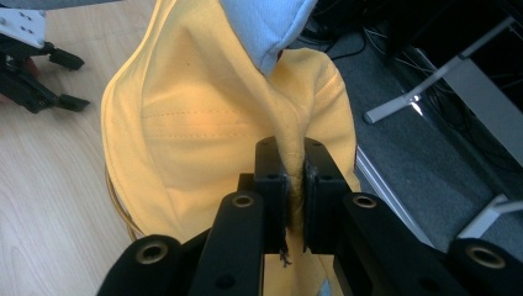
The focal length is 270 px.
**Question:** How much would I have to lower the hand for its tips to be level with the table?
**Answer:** I'd estimate 31.1 cm.

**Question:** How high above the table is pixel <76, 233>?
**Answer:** It's 0.0 cm up.

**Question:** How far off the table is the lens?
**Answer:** The camera is at 40.7 cm.

